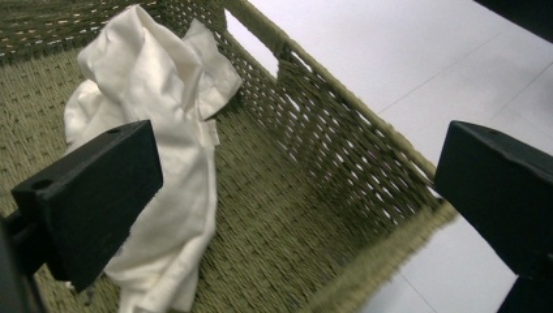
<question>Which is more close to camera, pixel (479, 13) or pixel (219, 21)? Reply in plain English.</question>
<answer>Pixel (219, 21) is nearer the lens.</answer>
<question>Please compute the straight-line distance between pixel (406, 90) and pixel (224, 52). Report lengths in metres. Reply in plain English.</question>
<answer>roughly 0.239 m</answer>
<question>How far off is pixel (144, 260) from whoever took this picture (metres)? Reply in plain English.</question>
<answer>Close to 0.171 m.</answer>
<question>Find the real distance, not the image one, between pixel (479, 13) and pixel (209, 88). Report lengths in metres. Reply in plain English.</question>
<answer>I'd say 0.555 m.</answer>
